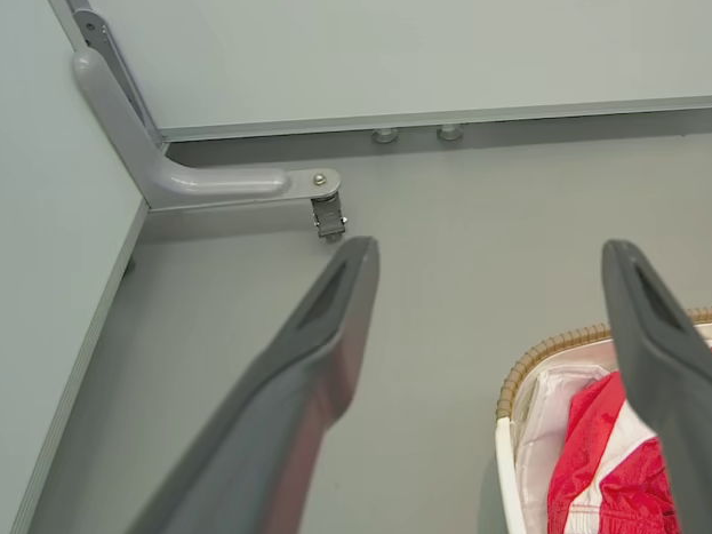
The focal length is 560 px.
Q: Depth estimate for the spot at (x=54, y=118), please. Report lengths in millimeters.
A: 513 millimeters
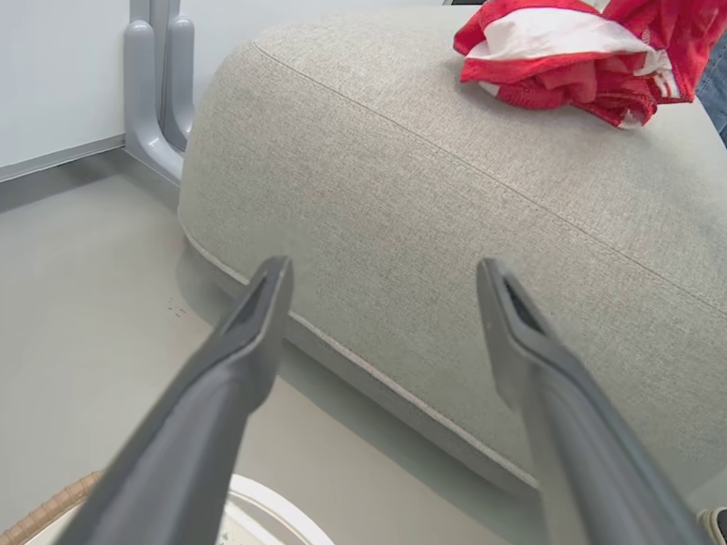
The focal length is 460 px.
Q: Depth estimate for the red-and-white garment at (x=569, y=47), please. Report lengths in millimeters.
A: 320 millimeters
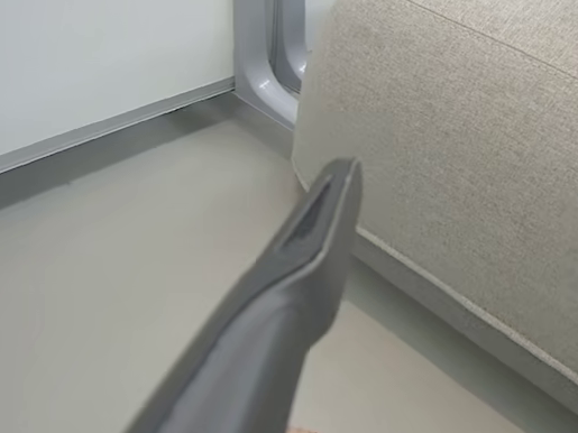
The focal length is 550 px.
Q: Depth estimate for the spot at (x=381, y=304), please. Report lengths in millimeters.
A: 591 millimeters
